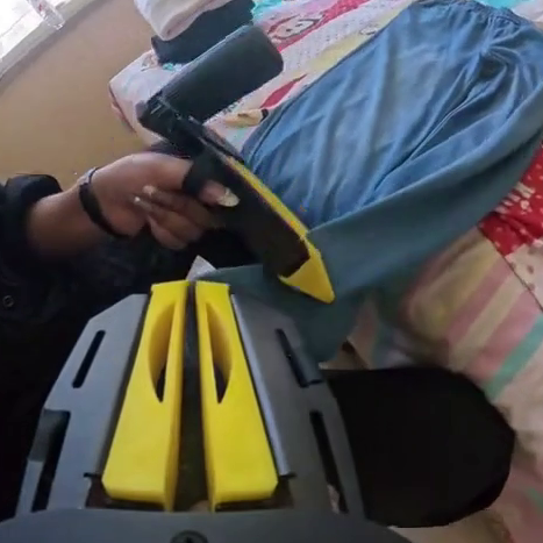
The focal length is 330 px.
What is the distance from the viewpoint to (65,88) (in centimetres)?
121.9

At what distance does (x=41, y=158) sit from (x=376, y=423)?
1.76 metres

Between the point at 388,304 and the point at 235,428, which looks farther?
the point at 388,304

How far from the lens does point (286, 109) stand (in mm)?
511

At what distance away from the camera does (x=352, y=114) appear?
0.46 meters

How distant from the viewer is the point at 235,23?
0.77 meters

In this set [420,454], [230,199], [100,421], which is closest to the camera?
[100,421]

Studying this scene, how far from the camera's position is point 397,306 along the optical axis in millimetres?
345

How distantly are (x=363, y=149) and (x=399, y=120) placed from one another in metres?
0.08

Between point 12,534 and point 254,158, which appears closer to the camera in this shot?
point 12,534

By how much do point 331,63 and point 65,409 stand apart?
0.68 m

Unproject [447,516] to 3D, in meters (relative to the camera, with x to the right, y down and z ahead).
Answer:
(0.201, 0.243, 0.264)

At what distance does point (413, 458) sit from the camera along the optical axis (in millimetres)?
292

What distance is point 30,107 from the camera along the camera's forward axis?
1.15m

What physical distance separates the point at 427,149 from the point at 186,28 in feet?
2.21

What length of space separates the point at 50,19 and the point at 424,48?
1.52m

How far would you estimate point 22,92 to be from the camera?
3.584 feet

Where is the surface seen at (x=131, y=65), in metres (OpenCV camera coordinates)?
(-0.444, -0.736, 0.952)

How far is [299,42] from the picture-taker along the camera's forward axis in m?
0.66

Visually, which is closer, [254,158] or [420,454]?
[420,454]

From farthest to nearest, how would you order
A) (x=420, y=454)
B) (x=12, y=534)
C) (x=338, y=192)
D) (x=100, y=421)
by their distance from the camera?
(x=338, y=192) > (x=420, y=454) > (x=100, y=421) > (x=12, y=534)

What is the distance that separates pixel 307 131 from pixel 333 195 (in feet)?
0.41

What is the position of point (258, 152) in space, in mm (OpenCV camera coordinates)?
(-15, -186, 502)
